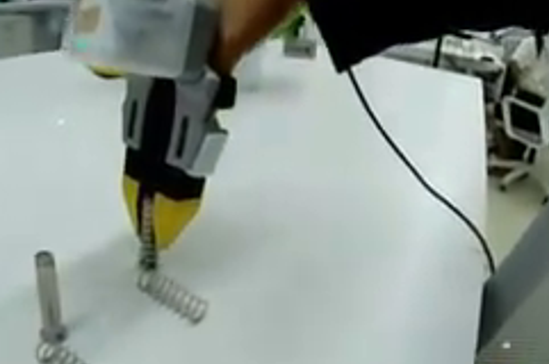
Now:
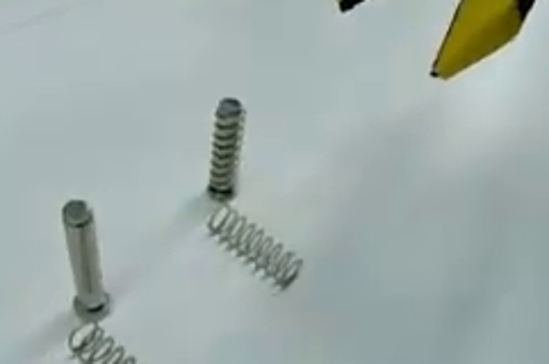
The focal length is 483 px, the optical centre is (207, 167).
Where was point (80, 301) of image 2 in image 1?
[45, 331]
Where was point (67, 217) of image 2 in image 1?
[38, 260]
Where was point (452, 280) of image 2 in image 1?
[333, 317]
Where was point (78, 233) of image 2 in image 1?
[46, 272]
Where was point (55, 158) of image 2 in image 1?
[24, 243]
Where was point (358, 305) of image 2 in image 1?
[253, 334]
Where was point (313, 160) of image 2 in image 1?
[224, 242]
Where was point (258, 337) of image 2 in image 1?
[175, 354]
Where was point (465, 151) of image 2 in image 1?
[358, 228]
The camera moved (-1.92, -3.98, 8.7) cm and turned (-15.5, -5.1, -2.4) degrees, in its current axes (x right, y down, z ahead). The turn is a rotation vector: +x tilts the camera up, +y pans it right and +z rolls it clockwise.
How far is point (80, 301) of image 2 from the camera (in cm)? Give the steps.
In image 1: (45, 331)
Lens distortion: too large to triangulate
Estimated depth ~ 19.8 cm
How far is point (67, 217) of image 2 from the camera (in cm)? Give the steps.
In image 1: (38, 260)
Lens distortion: too large to triangulate
Estimated depth ~ 16.8 cm
